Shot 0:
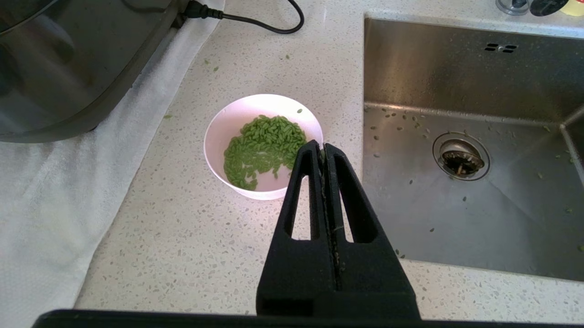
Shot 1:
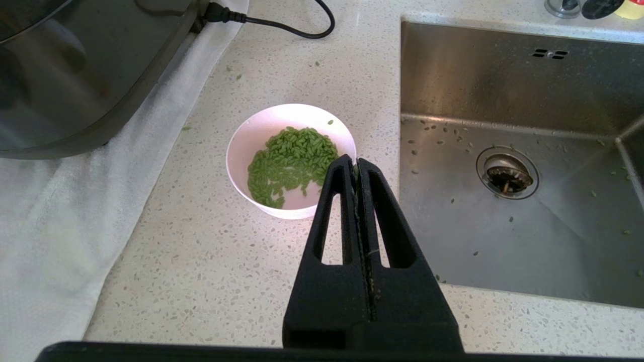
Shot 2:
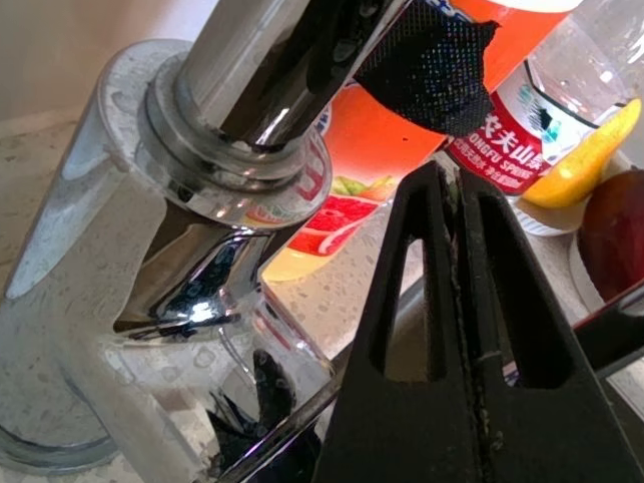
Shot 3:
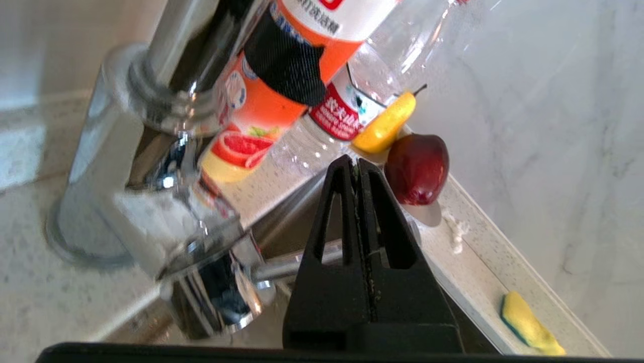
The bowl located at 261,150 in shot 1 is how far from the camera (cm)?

33.7 centimetres

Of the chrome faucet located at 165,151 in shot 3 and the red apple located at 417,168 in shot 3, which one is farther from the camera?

the red apple

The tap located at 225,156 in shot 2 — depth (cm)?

11.0 centimetres

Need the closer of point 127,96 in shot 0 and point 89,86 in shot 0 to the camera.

point 89,86 in shot 0

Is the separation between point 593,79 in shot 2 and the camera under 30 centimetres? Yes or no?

yes

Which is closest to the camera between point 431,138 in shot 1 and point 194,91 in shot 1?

point 194,91 in shot 1

